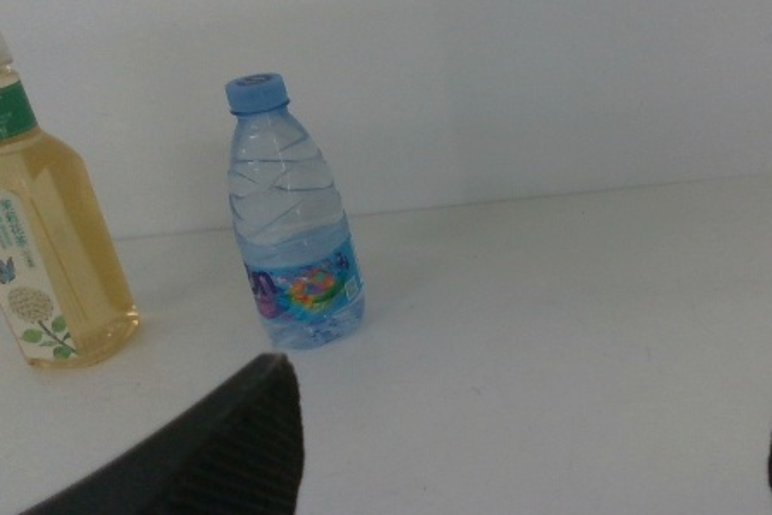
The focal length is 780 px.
Query: Sideways distance, fingertips to the bottle at column 23, row 202?
Result: 276 mm left
Query: Estimate how much forward motion is left before the fingertips draw level with the bottle at column 23, row 202.
Result: 316 mm
